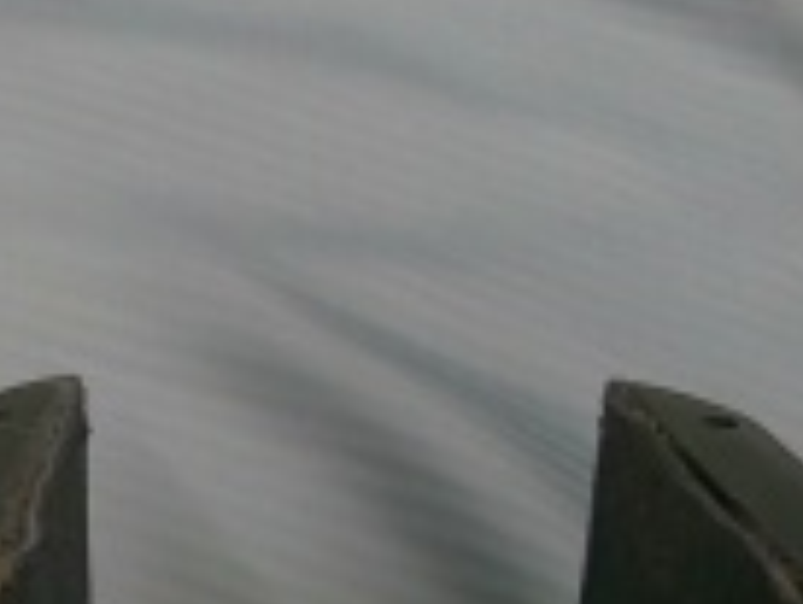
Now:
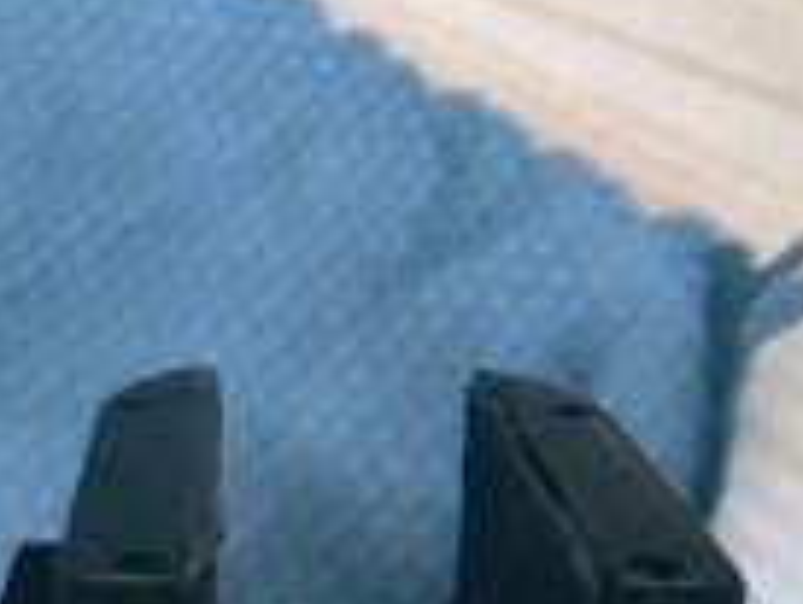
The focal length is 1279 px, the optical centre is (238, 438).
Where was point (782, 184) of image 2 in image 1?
out of view
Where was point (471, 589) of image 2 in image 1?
on the gripper
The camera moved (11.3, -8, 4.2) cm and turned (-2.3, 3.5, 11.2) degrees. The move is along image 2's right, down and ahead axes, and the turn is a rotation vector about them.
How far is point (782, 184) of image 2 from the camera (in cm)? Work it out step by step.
Same point in image 1: out of view, so can't triangulate
Depth by eye: about 13.2 cm
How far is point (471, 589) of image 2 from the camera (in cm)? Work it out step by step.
Same point in image 1: it moves with the camera, so can't triangulate
Depth by eye: about 9.8 cm
